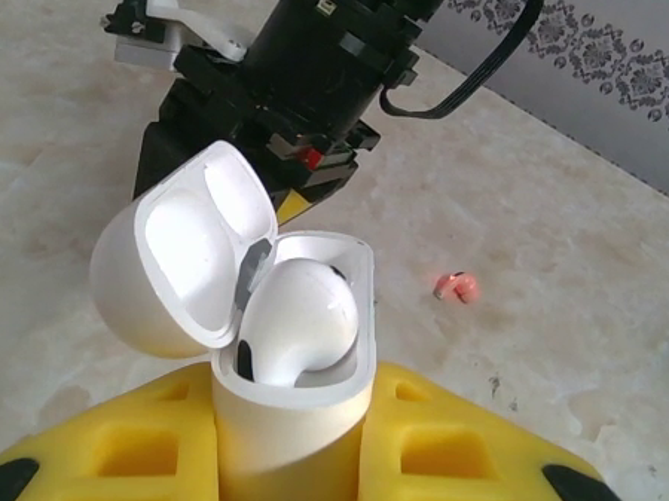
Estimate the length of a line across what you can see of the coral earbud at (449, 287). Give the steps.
Real size ≈ 3.1 cm
Edges: (433, 287), (477, 287)
Size in pixels = 477 - 433 = 44 px
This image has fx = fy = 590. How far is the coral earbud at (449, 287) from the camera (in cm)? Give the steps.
Distance from the camera = focal length * real size / size in pixels = 590 * 3.1 / 44 = 41.6 cm
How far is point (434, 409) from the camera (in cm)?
7.4
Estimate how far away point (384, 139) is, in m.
0.54
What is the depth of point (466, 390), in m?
0.35
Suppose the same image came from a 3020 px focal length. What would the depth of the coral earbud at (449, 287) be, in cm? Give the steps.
Distance from the camera = focal length * real size / size in pixels = 3020 * 3.1 / 44 = 212.8 cm
